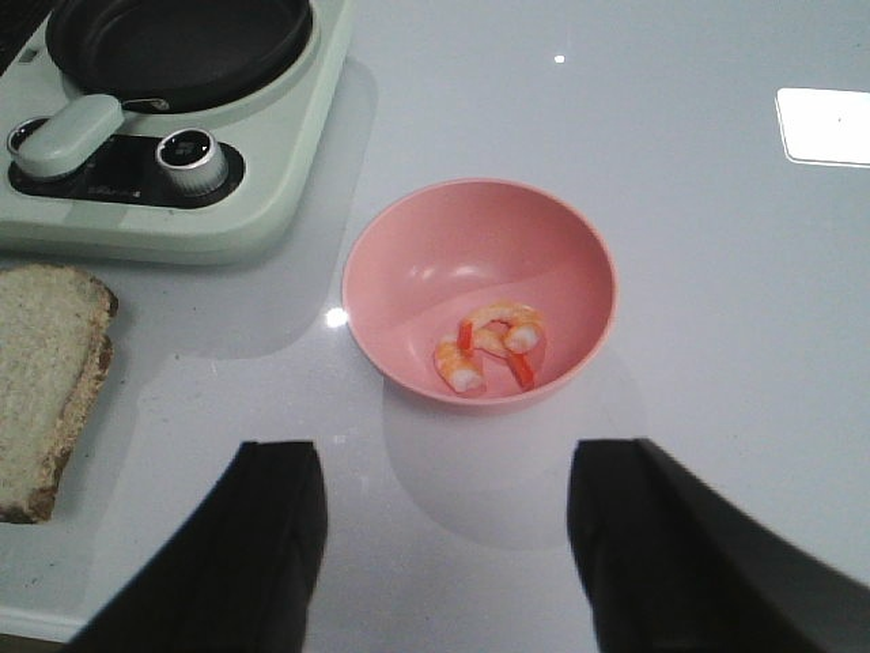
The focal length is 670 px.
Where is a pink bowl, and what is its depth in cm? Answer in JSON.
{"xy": [460, 245], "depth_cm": 37.3}
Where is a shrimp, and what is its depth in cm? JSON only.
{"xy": [454, 363], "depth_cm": 35.2}
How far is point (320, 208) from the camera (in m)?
0.435
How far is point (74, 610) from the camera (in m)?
0.308
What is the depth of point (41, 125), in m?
0.344
